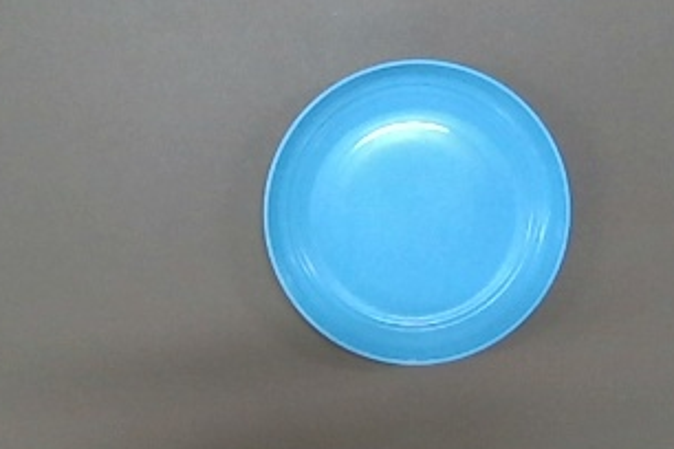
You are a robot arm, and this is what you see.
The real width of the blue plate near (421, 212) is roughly twenty centimetres.
